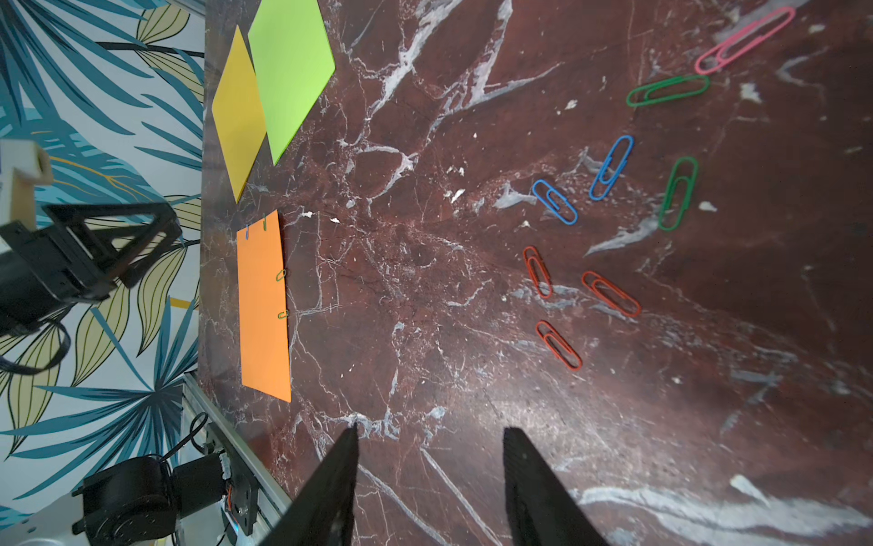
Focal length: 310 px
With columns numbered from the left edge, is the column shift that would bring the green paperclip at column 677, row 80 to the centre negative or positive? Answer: negative
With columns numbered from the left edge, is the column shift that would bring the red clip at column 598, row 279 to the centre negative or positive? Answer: negative
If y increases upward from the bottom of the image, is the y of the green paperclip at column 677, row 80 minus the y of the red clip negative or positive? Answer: positive
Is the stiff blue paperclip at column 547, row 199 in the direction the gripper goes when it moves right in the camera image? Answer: yes
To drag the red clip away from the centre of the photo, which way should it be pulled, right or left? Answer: right
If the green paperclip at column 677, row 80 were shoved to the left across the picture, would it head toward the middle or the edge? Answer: the middle
